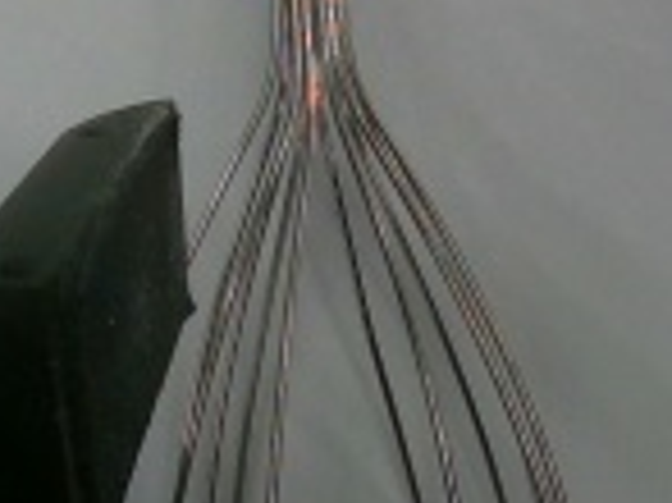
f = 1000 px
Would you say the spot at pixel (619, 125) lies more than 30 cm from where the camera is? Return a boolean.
false

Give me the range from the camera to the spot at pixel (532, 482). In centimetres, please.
That's 14.8 cm.

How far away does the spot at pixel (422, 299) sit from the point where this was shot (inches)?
5.9 in, roughly.

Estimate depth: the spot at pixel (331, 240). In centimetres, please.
Roughly 15.2 cm from the viewpoint.

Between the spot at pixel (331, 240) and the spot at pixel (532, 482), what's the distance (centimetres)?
The distance is about 4.6 cm.

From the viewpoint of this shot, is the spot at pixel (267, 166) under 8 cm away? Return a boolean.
false

